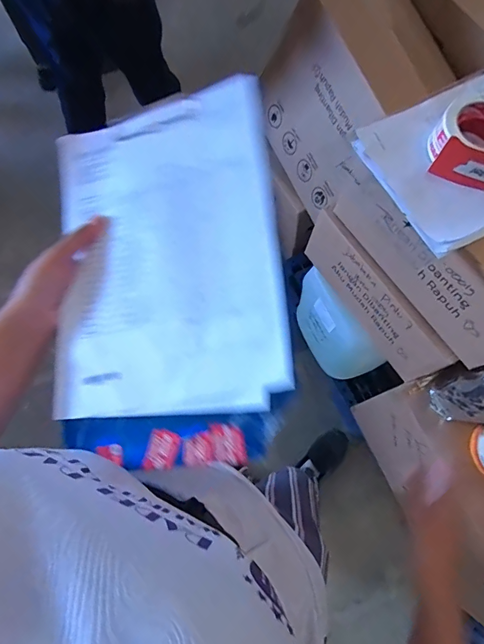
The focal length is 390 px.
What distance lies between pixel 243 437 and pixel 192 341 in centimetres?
8.9

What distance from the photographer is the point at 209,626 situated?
0.169 m

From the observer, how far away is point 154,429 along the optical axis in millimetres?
324

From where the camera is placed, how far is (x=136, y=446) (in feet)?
1.077

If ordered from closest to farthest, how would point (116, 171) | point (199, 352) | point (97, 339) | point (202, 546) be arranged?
1. point (202, 546)
2. point (199, 352)
3. point (97, 339)
4. point (116, 171)

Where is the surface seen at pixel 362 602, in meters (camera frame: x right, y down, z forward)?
(0.376, 0.879, 1.232)

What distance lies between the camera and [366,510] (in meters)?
1.234

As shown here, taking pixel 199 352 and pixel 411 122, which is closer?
pixel 199 352

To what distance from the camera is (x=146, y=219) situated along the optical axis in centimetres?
37.8

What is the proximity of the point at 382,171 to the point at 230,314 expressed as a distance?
1.224ft

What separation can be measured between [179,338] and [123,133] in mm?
235

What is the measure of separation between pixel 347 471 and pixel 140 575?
1231 millimetres

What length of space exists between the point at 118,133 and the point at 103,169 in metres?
0.042

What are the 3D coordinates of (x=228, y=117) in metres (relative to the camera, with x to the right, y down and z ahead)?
(-0.012, -0.193, 0.371)

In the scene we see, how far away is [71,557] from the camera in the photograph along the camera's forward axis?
18.3cm

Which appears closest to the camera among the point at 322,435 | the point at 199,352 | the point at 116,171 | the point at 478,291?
the point at 199,352

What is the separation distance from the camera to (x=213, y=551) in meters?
0.221

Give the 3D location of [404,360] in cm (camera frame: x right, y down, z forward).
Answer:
(32.4, 7.6, 78.4)

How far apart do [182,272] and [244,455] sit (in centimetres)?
16.4

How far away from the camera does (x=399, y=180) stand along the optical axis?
1.818ft

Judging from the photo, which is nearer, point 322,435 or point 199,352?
point 199,352

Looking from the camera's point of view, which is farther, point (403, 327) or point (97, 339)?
point (403, 327)

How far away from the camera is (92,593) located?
0.566 feet
